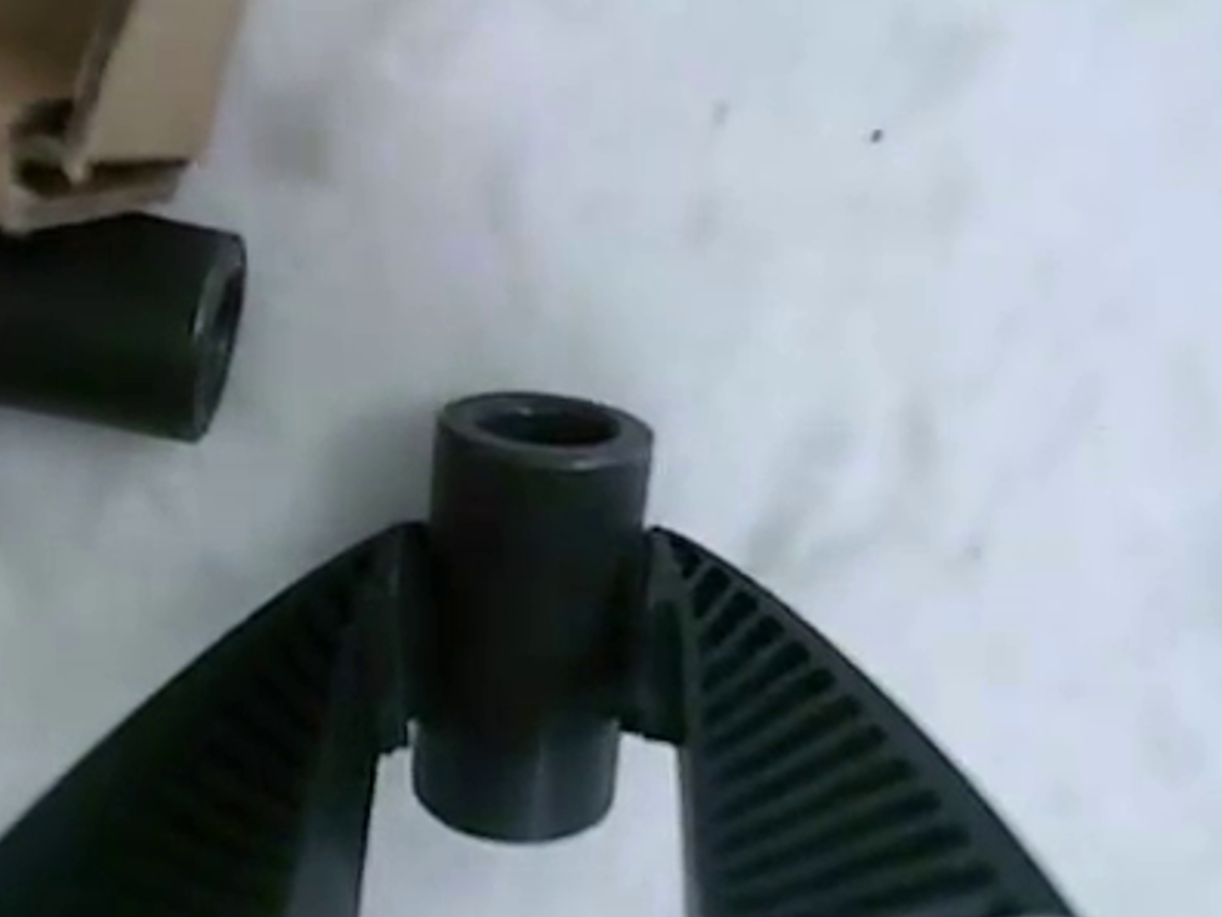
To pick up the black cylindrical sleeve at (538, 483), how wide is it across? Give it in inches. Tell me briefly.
The black cylindrical sleeve at (538, 483) is roughly 0.7 inches across.
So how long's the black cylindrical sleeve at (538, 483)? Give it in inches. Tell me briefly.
Lengthwise, the black cylindrical sleeve at (538, 483) comes in at around 1.5 inches.
